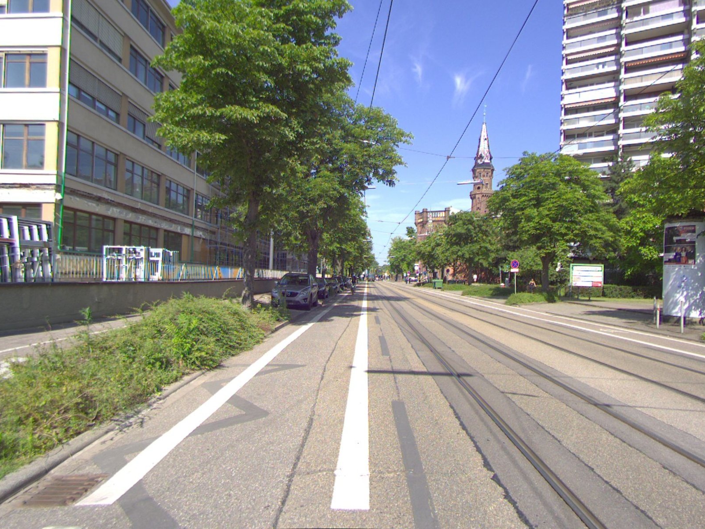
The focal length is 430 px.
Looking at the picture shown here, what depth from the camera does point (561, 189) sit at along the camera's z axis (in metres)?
29.1

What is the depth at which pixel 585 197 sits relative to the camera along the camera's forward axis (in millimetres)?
29972

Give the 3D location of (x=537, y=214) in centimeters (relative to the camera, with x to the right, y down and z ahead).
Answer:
(1231, -316, 2959)

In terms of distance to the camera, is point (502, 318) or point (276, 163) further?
point (502, 318)

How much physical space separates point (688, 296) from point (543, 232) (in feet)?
44.1

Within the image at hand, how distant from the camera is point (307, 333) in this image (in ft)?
33.4

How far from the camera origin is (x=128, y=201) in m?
29.6

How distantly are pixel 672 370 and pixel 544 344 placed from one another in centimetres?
250

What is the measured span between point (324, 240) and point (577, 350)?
1127 inches

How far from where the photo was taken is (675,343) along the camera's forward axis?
10846 millimetres

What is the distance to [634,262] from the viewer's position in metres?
37.9

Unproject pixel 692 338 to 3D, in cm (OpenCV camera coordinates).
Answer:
(938, 196, 1245)

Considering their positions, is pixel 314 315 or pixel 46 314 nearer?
pixel 46 314

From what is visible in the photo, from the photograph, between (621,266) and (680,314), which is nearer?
(680,314)

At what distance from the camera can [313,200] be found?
21.6m

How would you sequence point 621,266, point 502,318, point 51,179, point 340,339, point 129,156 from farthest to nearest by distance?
point 621,266 > point 129,156 > point 51,179 > point 502,318 > point 340,339

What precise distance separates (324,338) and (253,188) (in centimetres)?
567

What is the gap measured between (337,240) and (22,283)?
34920 millimetres

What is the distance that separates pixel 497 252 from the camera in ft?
195

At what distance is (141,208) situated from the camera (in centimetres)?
3132

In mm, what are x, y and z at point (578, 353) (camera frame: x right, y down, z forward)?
(4392, 1661, 8653)

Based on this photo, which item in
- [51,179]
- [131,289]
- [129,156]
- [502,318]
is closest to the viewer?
[131,289]

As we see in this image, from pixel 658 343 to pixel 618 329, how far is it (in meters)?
2.83
